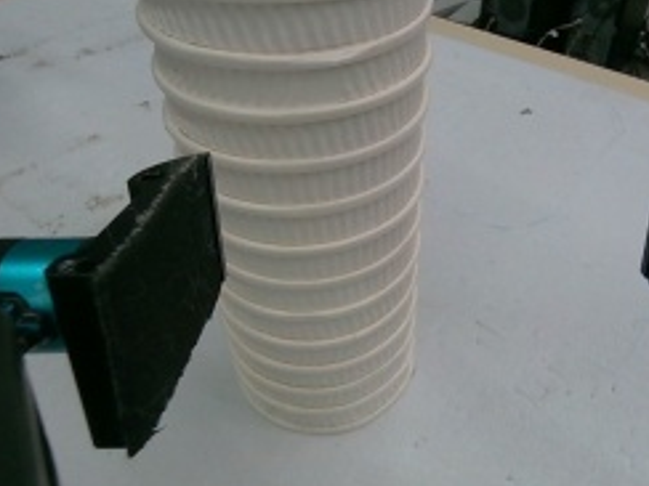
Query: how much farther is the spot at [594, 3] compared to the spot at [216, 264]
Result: 146.6 centimetres
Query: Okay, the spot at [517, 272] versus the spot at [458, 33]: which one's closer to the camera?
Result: The spot at [517, 272]
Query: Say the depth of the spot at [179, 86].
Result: 14.7 centimetres
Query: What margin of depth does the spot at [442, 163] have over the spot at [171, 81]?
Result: 21.9 centimetres
